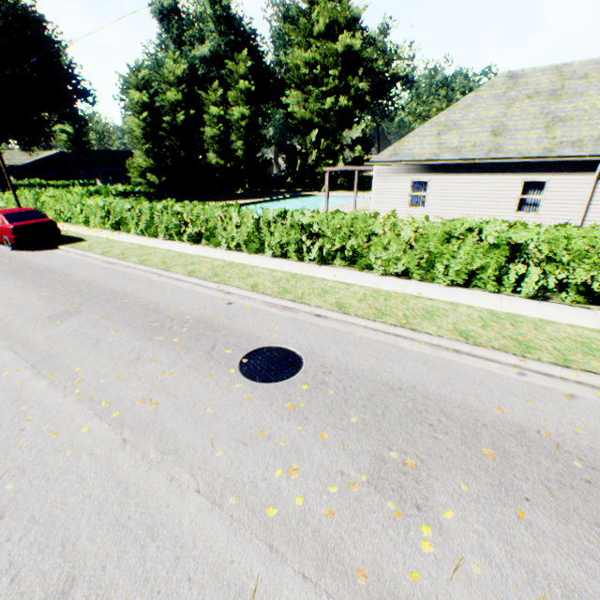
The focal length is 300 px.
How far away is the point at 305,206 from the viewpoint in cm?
4038

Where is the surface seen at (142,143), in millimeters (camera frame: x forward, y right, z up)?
(29125, -15336, 15154)

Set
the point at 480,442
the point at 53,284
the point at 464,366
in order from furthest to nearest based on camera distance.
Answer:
1. the point at 53,284
2. the point at 464,366
3. the point at 480,442

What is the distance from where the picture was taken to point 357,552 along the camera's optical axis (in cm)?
268

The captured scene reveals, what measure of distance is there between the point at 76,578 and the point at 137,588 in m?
0.56

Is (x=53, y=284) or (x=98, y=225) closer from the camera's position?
(x=53, y=284)

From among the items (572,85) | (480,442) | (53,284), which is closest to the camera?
(480,442)

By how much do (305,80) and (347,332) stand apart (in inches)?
1797

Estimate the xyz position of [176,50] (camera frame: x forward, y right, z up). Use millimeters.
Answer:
(43875, -18030, 36540)

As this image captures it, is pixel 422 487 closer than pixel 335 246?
Yes

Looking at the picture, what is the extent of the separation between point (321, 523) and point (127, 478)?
7.22ft

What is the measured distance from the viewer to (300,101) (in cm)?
4209

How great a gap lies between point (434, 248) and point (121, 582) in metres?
8.52

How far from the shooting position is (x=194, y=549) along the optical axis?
2.72 metres

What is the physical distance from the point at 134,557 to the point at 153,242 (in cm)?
1365

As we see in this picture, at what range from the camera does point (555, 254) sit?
24.6 ft

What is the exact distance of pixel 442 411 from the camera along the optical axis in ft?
13.9

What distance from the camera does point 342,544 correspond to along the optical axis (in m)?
2.74

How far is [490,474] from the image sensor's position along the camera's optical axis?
333cm

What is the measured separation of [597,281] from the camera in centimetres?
734

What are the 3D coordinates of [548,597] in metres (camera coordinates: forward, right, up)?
(2.38, 1.98, -2.36)

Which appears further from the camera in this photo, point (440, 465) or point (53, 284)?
point (53, 284)

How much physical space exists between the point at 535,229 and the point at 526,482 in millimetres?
6188
